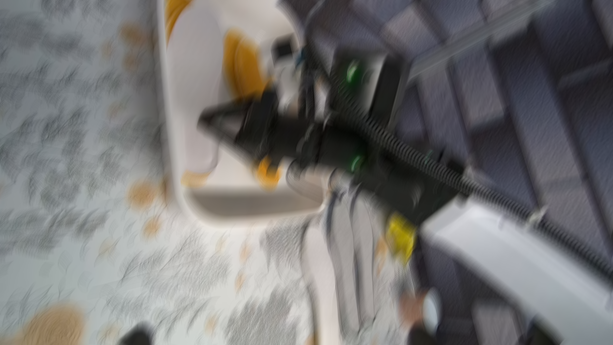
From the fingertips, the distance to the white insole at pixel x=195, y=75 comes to 13 inches.
